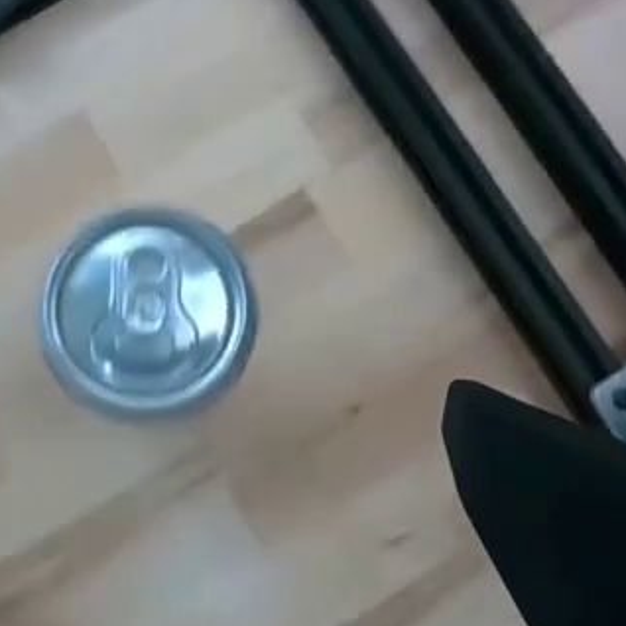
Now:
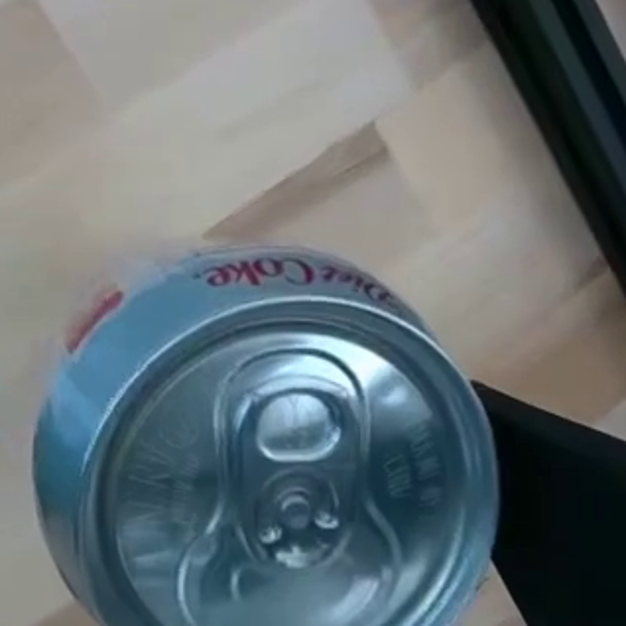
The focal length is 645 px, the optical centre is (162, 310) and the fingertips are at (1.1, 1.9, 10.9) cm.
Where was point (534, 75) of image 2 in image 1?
[416, 159]
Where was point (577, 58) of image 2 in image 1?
[438, 145]
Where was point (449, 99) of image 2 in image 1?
[358, 175]
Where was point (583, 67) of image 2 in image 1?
[444, 152]
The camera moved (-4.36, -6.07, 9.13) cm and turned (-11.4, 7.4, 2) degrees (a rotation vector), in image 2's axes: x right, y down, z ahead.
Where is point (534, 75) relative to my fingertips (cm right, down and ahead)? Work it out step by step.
Same point in image 1: (416, 159)
Lens distortion: small
Corrected for the turn = (416, 159) rotated by (11.4, -7.4, -2) degrees = (330, 17)
Parallax in x = 330 - 534 = -204 px
Pixels from centre = 330 - 162 = 168 px
Depth = (focal length * move right - pixels from centre * move ahead) / parallax = (645 * (-4.36) - 168 * 9.13) / (-204) = (-2812.2 - 1533.84) / (-204) = -4346.04 / (-204) = 21.3 cm
Right of the camera ~ 12.5 cm
Down from the camera ~ -7.9 cm
From the fingertips = (right, down, depth) - fingertips = (12.5, -7.9, 21.3) - (1.1, 1.9, 10.9) = (11.4, -9.8, 10.4) cm
Is that point where the fingertips would close? no
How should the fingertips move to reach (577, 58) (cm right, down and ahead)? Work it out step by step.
Same point in image 1: (438, 145)
Lens distortion: small
Corrected for the turn = (438, 145) rotated by (11.4, -7.4, -2) degrees = (352, 2)
Parallax in x = 352 - 577 = -225 px
Pixels from centre = 352 - 162 = 190 px
Depth = (focal length * move right - pixels from centre * move ahead) / parallax = (645 * (-4.36) - 190 * 9.13) / (-225) = (-2812.2 - 1734.7) / (-225) = -4546.9 / (-225) = 20.2 cm
Right of the camera ~ 13.2 cm
Down from the camera ~ -8.0 cm
From the fingertips = (right, down, depth) - fingertips = (13.2, -8.0, 20.2) - (1.1, 1.9, 10.9) = (12.1, -9.9, 9.3) cm
Is that point where the fingertips would close? no
